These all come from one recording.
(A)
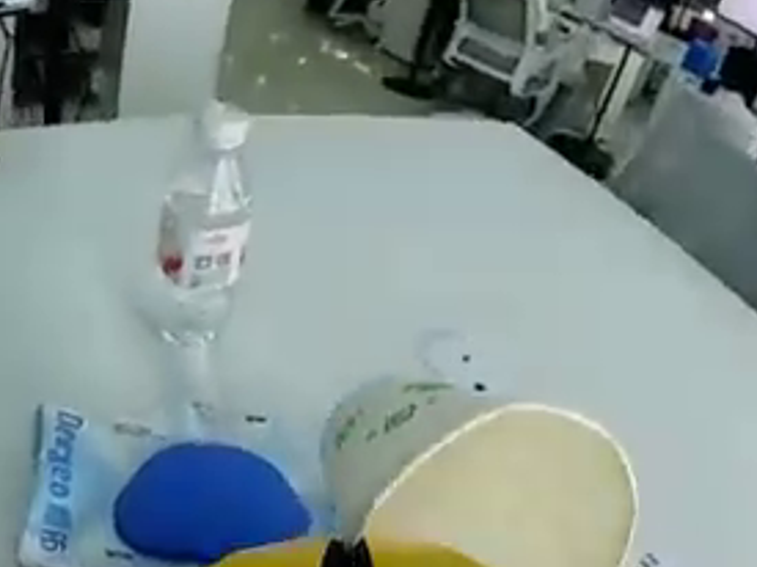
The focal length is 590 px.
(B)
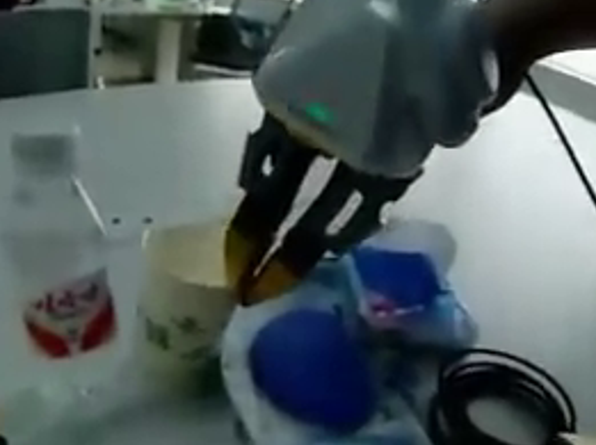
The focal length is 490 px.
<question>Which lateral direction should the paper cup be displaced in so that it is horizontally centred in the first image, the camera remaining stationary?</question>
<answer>Left</answer>
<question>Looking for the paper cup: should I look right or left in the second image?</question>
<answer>Left</answer>
